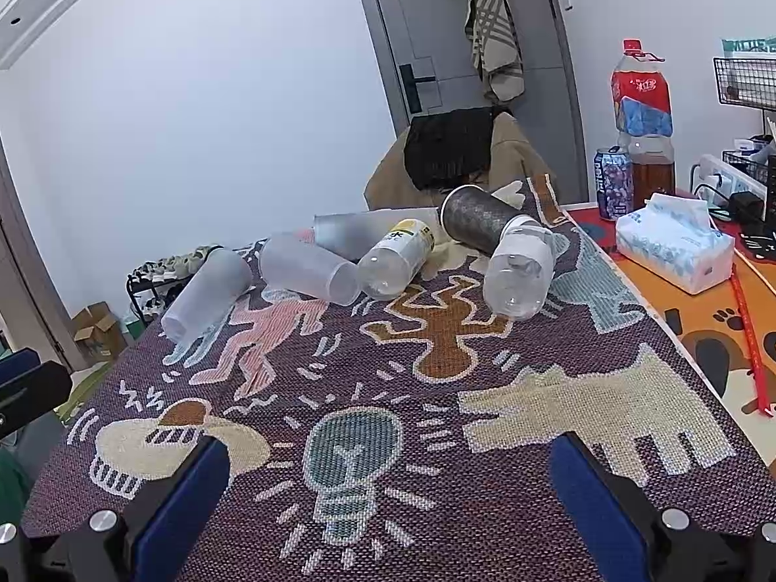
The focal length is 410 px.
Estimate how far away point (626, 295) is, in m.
0.361
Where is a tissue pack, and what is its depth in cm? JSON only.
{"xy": [674, 238], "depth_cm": 36.2}
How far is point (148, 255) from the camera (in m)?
2.112
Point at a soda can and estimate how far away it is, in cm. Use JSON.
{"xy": [611, 167], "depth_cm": 51.3}
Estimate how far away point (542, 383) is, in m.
0.305
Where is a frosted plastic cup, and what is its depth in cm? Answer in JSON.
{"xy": [290, 265], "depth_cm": 54.0}
